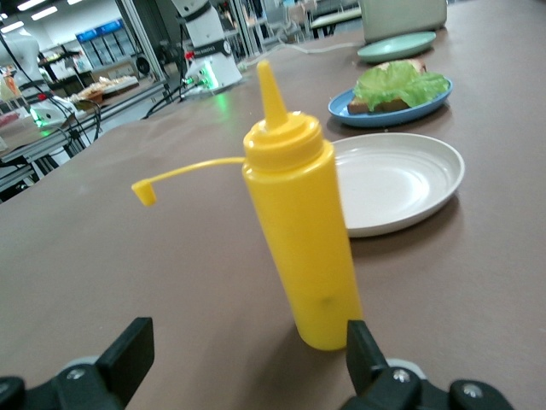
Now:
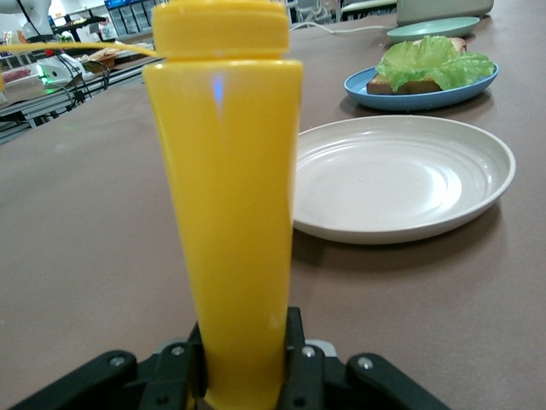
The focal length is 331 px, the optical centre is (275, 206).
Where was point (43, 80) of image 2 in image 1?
[38, 123]
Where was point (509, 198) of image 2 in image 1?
[464, 190]
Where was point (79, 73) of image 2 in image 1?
[72, 112]
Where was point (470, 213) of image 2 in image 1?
[435, 206]
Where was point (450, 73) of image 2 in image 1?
[414, 93]
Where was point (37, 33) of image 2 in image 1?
[28, 80]
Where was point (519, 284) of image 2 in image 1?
[473, 250]
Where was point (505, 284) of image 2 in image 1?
[464, 251]
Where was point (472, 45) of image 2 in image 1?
[431, 60]
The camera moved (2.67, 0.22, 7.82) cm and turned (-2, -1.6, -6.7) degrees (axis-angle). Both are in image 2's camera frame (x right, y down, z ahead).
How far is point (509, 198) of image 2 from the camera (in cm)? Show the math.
Match in image 1: (464, 190)
Lens distortion: small
With the camera's turn undone = (464, 190) rotated by (2, 1.6, 6.7) degrees = (478, 201)
Disparity in x = 478 - 509 = -31 px
Pixels from centre = 478 - 275 = 203 px
Depth = (focal length · move right - pixels from centre · move ahead) / disparity = (331 · 2.67 - 203 · 7.82) / (-31) = (883.77 - 1587.46) / (-31) = -703.69 / (-31) = 22.7 cm
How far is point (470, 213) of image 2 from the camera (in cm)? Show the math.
Match in image 1: (435, 206)
Lens distortion: small
With the camera's turn undone = (435, 206) rotated by (2, 1.6, 6.7) degrees = (446, 214)
Disparity in x = 446 - 470 = -24 px
Pixels from centre = 446 - 275 = 171 px
Depth = (focal length · move right - pixels from centre · move ahead) / disparity = (331 · 2.67 - 171 · 7.82) / (-24) = (883.77 - 1337.22) / (-24) = -453.45 / (-24) = 18.9 cm
